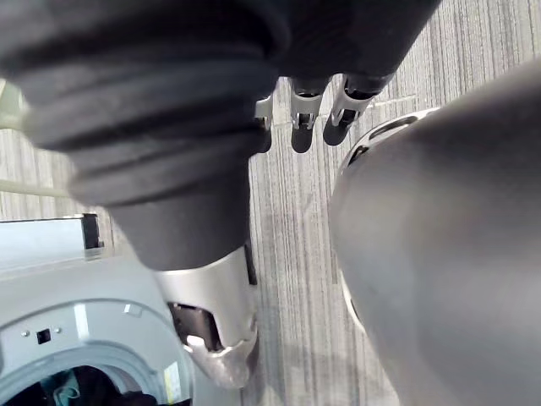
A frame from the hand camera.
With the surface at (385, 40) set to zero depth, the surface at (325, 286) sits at 53 cm.
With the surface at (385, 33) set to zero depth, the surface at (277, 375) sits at 59 cm.
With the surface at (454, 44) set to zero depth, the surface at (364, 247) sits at -37 cm.
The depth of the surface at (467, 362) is 10 cm.
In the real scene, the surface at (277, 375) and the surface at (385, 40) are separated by 75 cm, point to point.
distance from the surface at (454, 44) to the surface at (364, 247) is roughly 59 cm
